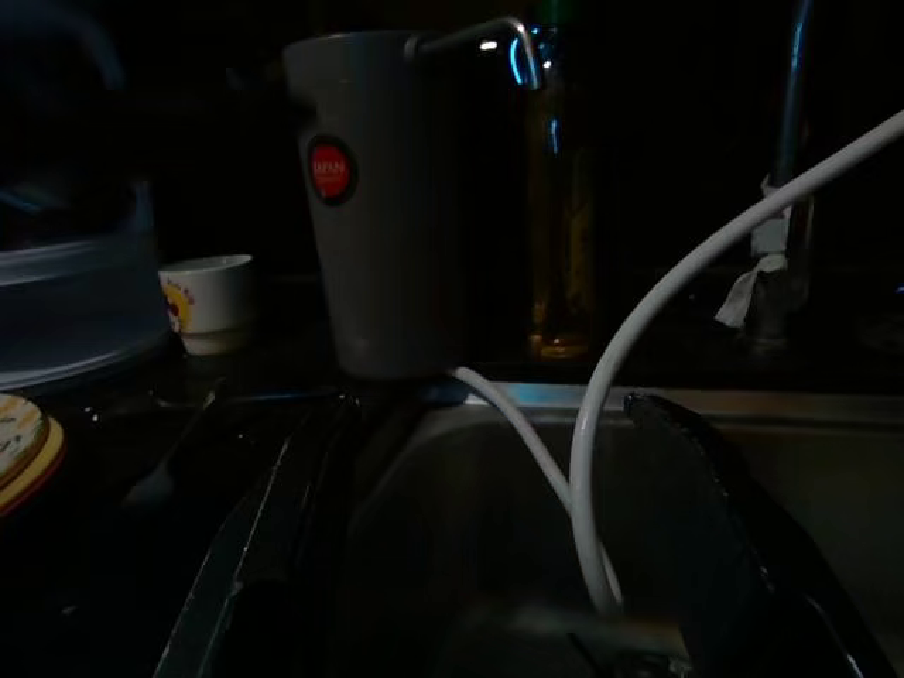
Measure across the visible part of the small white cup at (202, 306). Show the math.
Physical size: about 7.3 cm
Endpoints: (169, 311), (253, 299)
Size in the image = sqrt((253 - 169)^2 + (311 - 299)^2) = 85 px
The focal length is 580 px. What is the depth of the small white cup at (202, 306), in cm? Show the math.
Depth = focal length * physical size / size in the image = 580 * 7.3 / 85 = 49.8 cm
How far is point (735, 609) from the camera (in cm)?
7.1
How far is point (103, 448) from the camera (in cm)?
36.0
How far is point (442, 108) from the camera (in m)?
0.390
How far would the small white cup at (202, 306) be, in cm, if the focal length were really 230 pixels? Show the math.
Depth = focal length * physical size / size in the image = 230 * 7.3 / 85 = 19.8 cm
